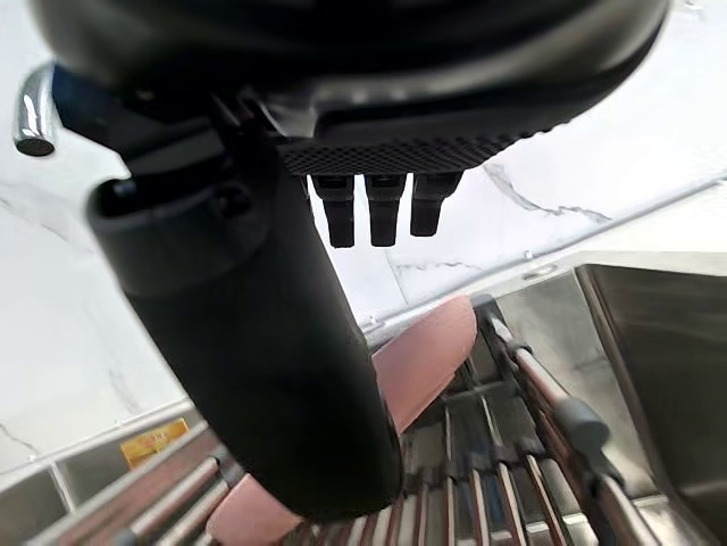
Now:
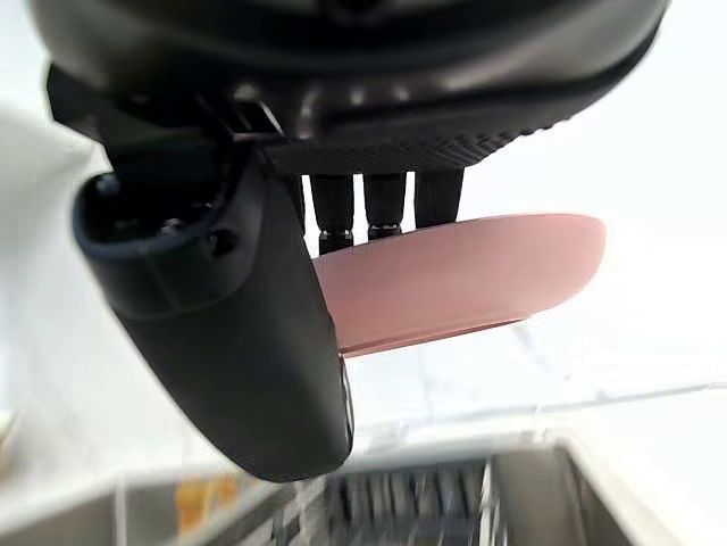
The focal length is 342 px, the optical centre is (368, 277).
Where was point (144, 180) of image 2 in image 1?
on the gripper
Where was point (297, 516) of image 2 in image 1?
hidden
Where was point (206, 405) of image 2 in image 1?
on the gripper
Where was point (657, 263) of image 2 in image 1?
hidden
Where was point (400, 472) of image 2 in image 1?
hidden
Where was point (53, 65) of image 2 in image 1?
on the gripper
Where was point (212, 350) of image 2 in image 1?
on the gripper
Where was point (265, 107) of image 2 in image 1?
on the gripper
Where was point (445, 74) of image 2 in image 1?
on the gripper
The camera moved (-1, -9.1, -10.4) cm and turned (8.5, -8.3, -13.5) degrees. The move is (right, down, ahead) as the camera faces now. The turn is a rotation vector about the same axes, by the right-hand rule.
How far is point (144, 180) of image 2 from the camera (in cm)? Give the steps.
Same point in image 1: it moves with the camera, so can't triangulate
Depth: about 5.2 cm
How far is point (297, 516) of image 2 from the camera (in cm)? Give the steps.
Same point in image 1: hidden, so can't triangulate
Depth: about 36.6 cm
